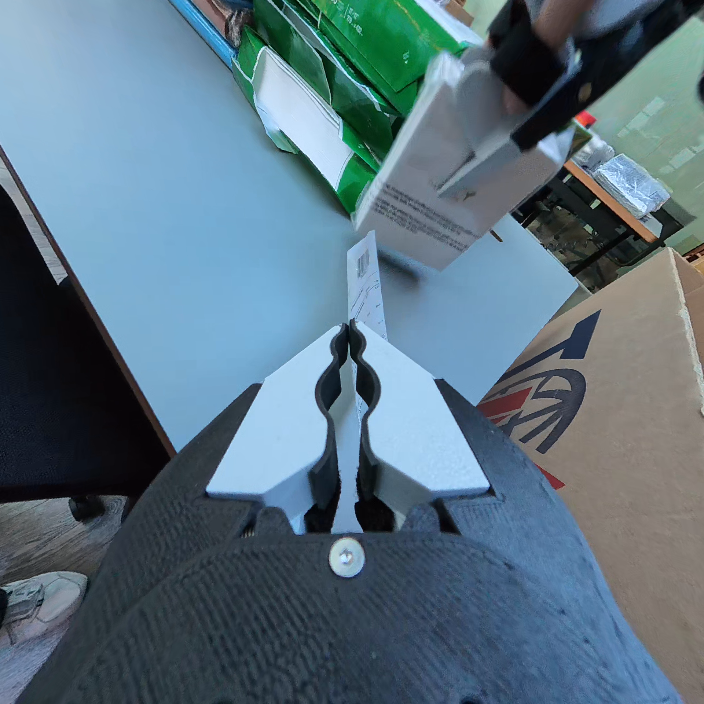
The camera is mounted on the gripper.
### Estimate the distance between the camera and point (693,591). Answer in centimeters. Reply in plain English.
About 15.0 cm.

### Give me the depth of point (70,21). Answer in centimeters. Reply in plain English.
Estimated at 30.8 cm.

### distance camera point (323,387)
Answer in centimeters. Reply in plain English.
9.8 cm from the camera.

### Need depth of point (85,315) from the camera. Answer in centimeters. Reply in plain English.
Point (85,315) sits about 28.0 cm away.

### Please compute the straight-line distance between point (320,220) and point (85,315). Answer in centimeters. Reply in plain English.
24.6 cm

### Going by depth from the camera, is point (320,220) the nearer one relative to point (646,9)?
no

### How much distance lies between point (646,9) and point (70,21), point to point in centimeters? Reply in plain English.
About 49.9 cm, straight-line.

